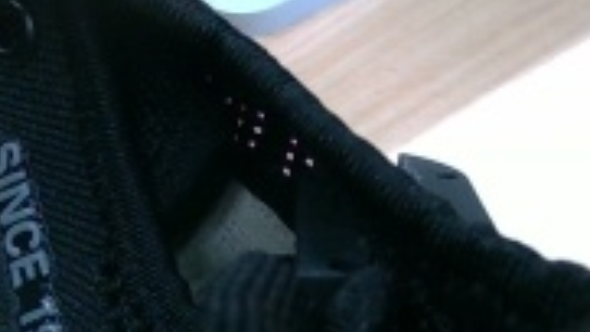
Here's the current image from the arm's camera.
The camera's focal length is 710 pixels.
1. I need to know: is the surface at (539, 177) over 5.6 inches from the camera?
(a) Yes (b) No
a
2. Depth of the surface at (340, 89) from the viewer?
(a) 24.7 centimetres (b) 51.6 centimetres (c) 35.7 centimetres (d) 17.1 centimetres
a
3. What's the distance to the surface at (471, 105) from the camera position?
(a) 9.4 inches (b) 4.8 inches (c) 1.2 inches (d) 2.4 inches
a
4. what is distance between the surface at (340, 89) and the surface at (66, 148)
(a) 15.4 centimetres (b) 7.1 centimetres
a
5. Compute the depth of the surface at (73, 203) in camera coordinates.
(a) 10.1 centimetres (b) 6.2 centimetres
a
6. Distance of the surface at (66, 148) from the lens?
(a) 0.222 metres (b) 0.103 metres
b
